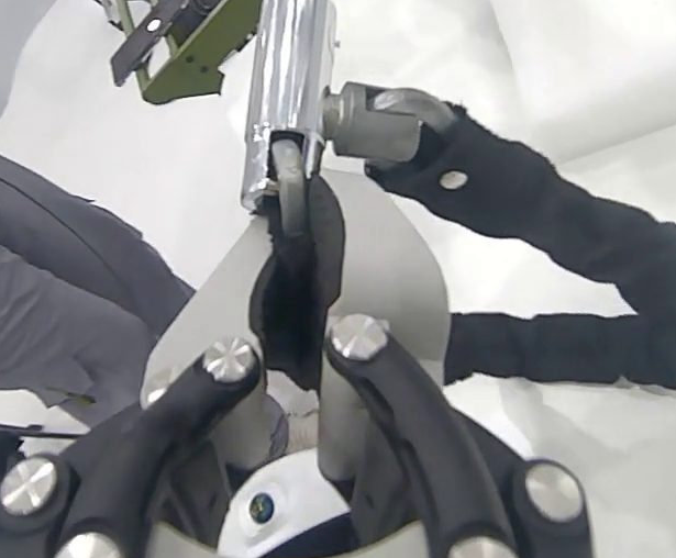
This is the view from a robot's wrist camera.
Question: Give me the depth of the chrome cylinder at (291, 95).
Answer: 4.5 in

Question: The point at (145, 281) vs the point at (484, 506): is the first one nearer the camera?
Answer: no

Question: How far away does the point at (135, 324) sit from the point where this was shot?
Answer: 36.1 in

